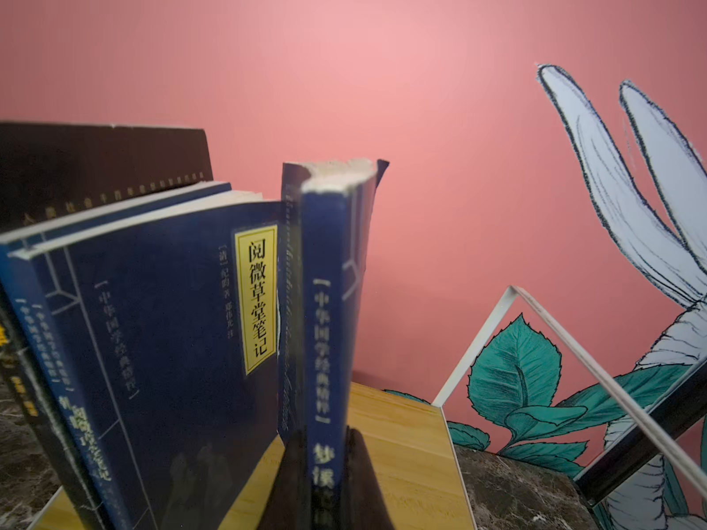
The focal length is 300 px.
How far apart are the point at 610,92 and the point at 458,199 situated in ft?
0.618

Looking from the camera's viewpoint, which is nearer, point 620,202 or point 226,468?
point 226,468

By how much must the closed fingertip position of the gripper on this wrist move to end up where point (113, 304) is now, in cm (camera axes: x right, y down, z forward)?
(-7.8, -3.9, 0.9)

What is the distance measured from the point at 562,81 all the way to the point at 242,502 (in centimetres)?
50.7

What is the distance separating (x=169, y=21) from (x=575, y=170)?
52.1cm

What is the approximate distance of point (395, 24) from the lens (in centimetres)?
34.8

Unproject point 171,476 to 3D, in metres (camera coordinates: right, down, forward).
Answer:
(-0.091, 0.099, 0.137)

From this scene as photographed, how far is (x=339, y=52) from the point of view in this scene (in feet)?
1.162

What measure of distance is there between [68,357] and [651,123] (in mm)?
568

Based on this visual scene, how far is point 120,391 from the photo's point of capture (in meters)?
0.107

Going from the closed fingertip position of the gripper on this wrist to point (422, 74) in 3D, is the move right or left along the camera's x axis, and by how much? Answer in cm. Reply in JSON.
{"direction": "right", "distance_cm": 9.0}

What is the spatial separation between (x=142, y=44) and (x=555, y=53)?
1.563 ft

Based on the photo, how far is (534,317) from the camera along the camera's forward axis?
19.47 inches

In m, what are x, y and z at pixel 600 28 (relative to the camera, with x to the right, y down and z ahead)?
(0.262, -0.238, 0.360)

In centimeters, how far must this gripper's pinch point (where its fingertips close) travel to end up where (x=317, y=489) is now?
2.5

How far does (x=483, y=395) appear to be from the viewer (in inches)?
21.69

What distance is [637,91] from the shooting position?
383mm

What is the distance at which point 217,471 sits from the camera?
0.563 feet

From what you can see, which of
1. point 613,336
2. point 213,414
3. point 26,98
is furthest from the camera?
point 613,336

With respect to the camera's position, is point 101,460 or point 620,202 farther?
point 620,202

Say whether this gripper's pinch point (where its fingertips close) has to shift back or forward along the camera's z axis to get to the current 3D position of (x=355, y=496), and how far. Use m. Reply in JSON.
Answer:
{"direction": "back", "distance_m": 0.029}

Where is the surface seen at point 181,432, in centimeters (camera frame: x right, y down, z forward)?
(-8.7, 8.0, 14.0)

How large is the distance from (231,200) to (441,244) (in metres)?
0.343

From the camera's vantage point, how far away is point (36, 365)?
8.9 cm

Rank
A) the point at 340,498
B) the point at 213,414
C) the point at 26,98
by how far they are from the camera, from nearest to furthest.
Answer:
1. the point at 340,498
2. the point at 213,414
3. the point at 26,98

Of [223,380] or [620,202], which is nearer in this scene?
[223,380]

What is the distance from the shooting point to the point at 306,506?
0.210ft
